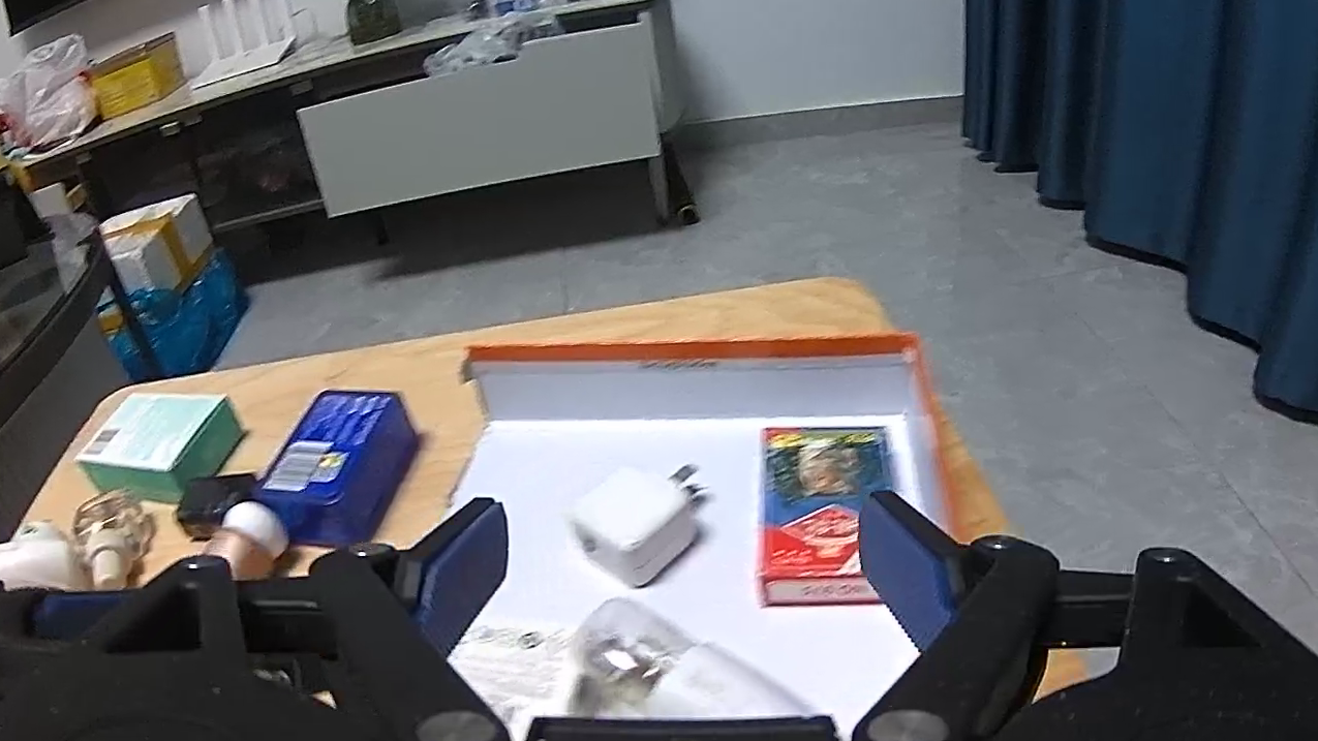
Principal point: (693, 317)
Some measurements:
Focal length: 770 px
### If the camera's axes are x right, y down, z forward, what are the coordinates of the white charger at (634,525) relative to the camera, in mm?
[-19, 79, 295]

